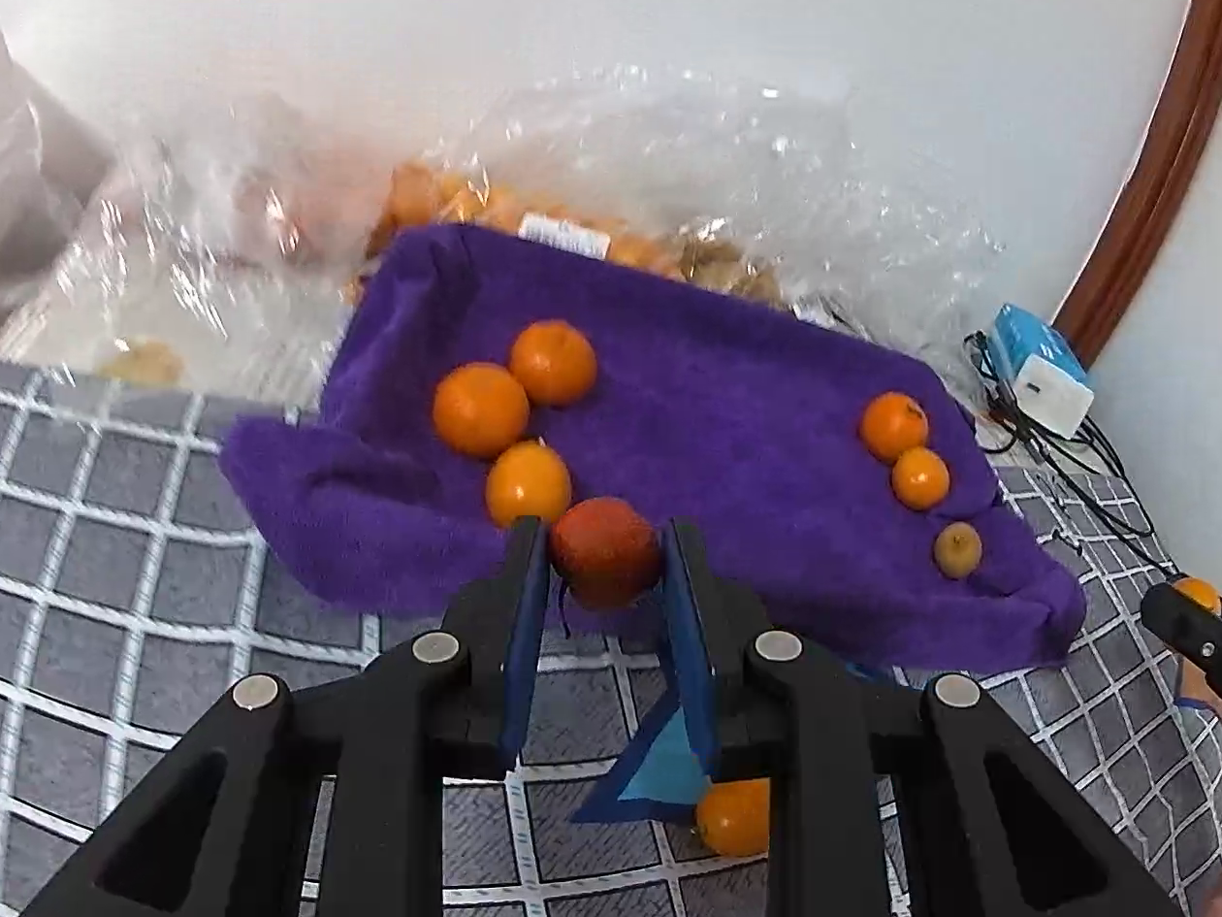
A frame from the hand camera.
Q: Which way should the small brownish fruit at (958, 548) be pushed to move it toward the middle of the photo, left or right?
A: Left.
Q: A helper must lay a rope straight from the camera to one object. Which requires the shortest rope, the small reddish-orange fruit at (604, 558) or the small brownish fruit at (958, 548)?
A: The small reddish-orange fruit.
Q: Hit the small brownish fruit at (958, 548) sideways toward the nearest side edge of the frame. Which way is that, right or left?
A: Right.
